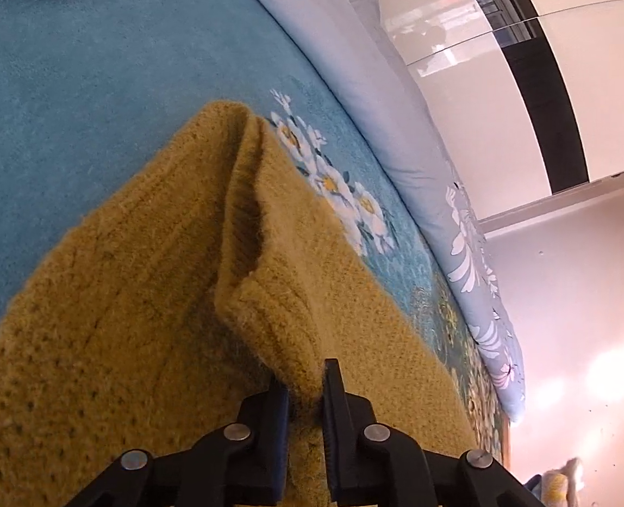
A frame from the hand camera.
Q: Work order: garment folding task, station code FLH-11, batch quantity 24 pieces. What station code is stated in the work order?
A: The station code stated in the work order is FLH-11.
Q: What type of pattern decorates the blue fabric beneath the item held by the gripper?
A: A floral pattern
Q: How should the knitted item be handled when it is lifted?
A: It should be lifted slowly with a gentle grip so that the knit does not stretch or snag.
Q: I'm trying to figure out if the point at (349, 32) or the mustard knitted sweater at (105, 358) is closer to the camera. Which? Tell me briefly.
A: Closer: the mustard knitted sweater
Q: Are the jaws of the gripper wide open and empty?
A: No, they are not.
